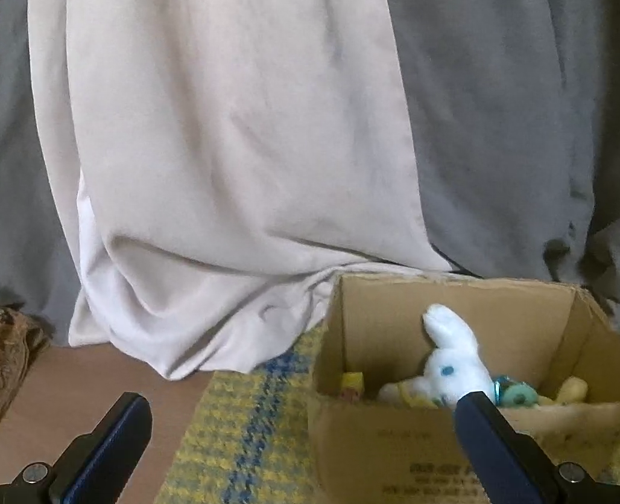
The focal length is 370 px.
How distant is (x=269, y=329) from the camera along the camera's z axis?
17.26 inches

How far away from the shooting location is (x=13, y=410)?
36.0 cm

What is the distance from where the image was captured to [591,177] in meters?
0.353

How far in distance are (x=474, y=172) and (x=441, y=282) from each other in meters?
0.162

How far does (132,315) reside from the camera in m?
0.374

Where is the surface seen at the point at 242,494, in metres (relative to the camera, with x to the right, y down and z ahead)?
(-0.060, 0.212, 0.275)

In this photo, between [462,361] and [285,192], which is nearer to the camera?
[462,361]

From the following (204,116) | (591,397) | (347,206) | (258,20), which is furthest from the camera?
(347,206)

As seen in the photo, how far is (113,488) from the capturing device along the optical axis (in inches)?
2.74

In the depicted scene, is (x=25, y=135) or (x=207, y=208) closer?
(x=207, y=208)

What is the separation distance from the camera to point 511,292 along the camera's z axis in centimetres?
29.1

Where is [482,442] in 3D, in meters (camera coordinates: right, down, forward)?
(0.048, 0.050, 0.084)

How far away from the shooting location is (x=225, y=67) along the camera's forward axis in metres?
0.345

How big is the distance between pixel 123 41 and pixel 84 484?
1.113 ft

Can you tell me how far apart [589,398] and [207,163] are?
418 mm

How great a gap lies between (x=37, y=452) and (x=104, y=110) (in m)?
0.386

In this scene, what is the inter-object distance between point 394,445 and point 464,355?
0.365ft

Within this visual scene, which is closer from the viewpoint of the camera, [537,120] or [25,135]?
[537,120]

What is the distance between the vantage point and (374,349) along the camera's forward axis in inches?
13.55

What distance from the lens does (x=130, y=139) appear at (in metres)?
0.298

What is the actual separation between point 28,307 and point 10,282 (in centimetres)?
6.5

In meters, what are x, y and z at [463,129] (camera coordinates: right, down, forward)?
(0.166, -0.136, 0.367)

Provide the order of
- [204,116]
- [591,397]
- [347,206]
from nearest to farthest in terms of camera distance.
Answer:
[591,397], [204,116], [347,206]
